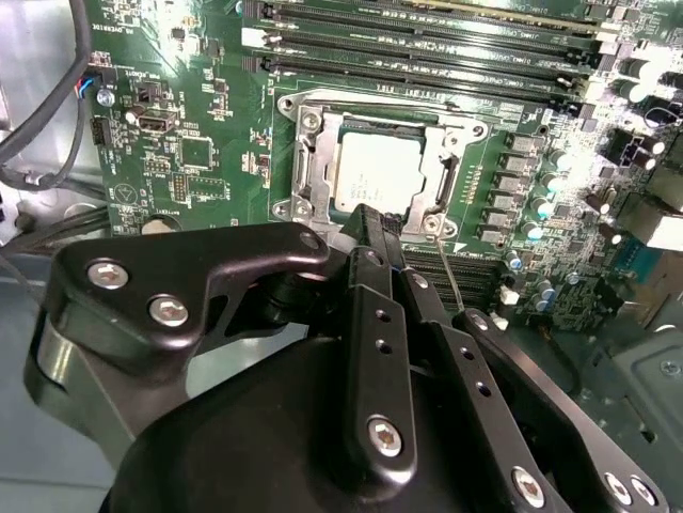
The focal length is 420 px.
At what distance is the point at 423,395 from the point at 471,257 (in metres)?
0.172

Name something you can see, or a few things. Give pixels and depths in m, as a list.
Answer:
- cpu [381, 172]: 0.212 m
- bumpy green board [183, 160]: 0.219 m

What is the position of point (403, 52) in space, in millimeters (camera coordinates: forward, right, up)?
(188, 29, 90)

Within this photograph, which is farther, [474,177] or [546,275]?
[546,275]

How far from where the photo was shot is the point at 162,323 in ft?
0.222

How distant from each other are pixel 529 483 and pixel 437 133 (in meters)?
0.165

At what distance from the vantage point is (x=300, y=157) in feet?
0.690

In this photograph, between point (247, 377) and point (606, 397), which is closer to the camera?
point (247, 377)

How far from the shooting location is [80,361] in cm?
6.8

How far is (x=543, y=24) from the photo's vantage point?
18.1cm

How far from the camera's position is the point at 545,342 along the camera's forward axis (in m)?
0.259

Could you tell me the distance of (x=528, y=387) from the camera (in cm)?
10.1

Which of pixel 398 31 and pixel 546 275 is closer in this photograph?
pixel 398 31

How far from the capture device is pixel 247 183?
0.224 m

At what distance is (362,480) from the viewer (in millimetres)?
59

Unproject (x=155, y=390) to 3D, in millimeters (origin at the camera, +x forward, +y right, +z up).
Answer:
(68, -30, -22)

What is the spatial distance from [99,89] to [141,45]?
0.031m

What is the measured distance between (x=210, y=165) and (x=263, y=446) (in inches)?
7.22
